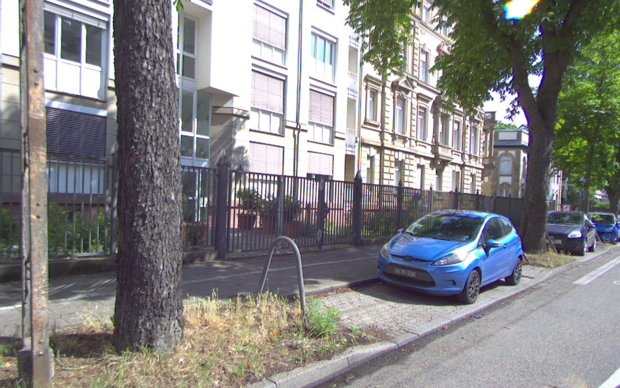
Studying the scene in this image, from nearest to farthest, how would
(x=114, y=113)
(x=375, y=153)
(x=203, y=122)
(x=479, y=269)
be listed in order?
1. (x=479, y=269)
2. (x=114, y=113)
3. (x=203, y=122)
4. (x=375, y=153)

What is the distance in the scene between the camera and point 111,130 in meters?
12.9

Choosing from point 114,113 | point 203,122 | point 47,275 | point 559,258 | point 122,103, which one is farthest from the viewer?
point 203,122

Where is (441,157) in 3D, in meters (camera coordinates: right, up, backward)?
(9.38, 2.47, -30.88)

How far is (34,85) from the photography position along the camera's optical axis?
2.55m

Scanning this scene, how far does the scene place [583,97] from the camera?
2052cm

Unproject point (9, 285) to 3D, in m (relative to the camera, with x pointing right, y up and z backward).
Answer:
(-4.41, -1.29, -5.63)

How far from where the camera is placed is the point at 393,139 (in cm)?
2625

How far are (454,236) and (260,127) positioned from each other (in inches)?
436

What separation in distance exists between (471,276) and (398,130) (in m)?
21.0

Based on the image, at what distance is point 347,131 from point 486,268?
633 inches

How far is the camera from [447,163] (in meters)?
32.2

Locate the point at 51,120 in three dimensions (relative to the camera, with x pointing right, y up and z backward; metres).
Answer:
(-1.75, 0.48, -2.66)

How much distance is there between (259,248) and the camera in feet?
35.8

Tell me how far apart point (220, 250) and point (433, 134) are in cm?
2471

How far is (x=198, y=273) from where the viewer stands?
7.25 meters

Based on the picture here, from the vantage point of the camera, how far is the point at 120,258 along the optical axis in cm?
339

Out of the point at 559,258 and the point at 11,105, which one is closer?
the point at 11,105

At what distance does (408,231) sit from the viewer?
26.7 ft

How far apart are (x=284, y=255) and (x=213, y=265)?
2157mm

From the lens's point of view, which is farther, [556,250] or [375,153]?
[375,153]

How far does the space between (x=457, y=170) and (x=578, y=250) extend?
19516 millimetres

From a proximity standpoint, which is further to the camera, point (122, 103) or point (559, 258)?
point (559, 258)
